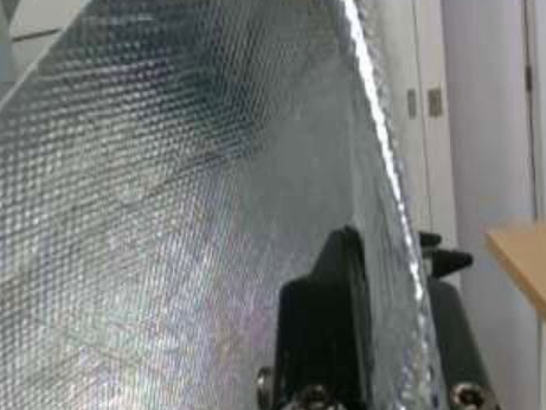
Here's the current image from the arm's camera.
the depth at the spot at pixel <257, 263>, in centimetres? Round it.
It's about 18 centimeters away.
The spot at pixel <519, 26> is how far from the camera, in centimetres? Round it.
Approximately 120 centimeters.
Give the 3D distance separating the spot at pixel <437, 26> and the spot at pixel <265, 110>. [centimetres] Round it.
About 104 centimeters.
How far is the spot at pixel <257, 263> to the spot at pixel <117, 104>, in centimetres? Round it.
Estimated: 5 centimeters.
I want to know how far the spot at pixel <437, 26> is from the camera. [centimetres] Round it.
113 centimeters, roughly.
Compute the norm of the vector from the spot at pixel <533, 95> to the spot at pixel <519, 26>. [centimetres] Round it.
Close to 12 centimeters.
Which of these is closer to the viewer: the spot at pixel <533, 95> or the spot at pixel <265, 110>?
The spot at pixel <265, 110> is the nearer one.
